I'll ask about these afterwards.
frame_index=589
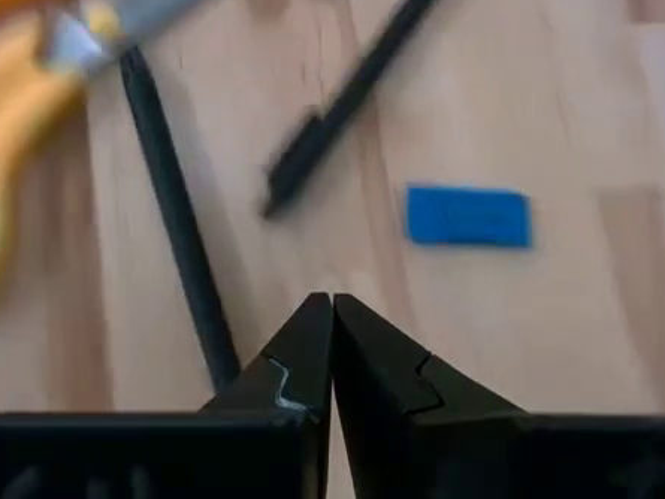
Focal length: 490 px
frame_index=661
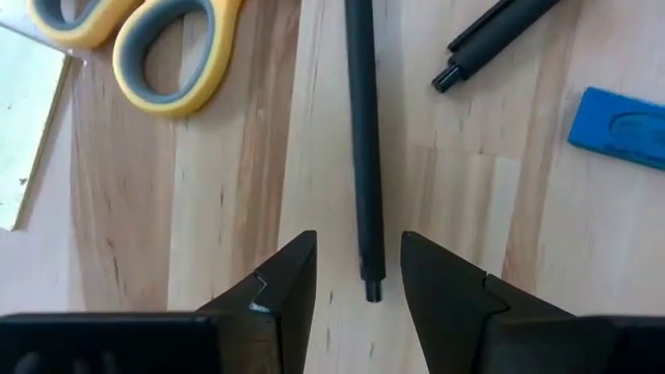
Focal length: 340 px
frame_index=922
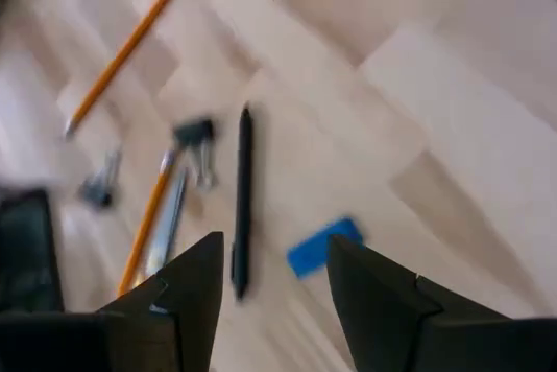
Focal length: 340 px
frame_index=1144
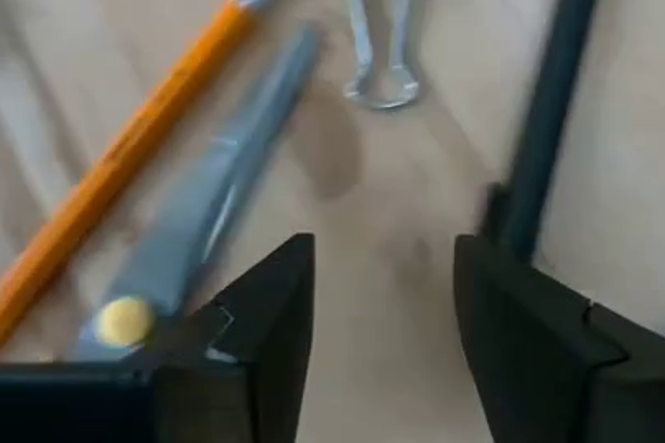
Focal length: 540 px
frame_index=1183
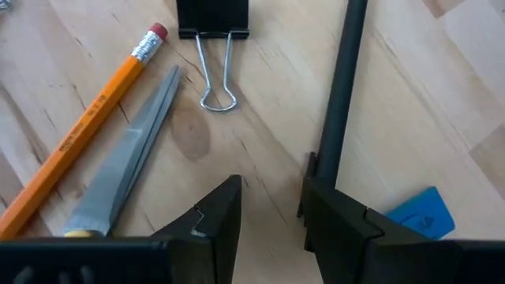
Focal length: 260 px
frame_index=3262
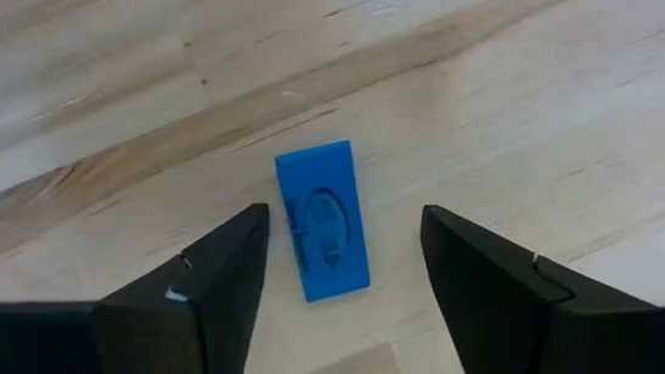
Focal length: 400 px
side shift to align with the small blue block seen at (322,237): left: 0.8 cm
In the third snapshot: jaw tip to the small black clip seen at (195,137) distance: 18.3 cm
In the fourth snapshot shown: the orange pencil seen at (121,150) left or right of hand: left
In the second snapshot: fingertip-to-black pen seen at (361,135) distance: 4.0 cm
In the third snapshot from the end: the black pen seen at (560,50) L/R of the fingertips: right
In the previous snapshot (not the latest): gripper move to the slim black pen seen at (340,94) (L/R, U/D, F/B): right: 2.9 cm; up: 3.7 cm; forward: 2.2 cm
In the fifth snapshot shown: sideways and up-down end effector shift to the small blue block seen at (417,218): right: 6.4 cm; down: 1.6 cm
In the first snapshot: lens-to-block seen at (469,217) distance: 16.7 cm
